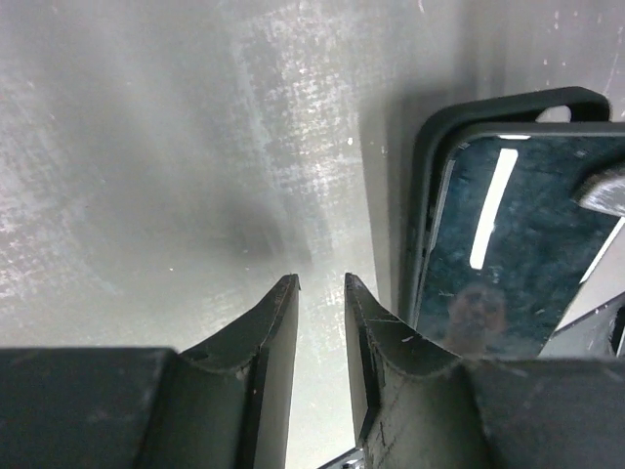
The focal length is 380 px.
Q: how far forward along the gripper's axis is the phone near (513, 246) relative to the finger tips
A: 1.2 centimetres
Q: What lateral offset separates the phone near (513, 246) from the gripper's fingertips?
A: 7.6 centimetres right
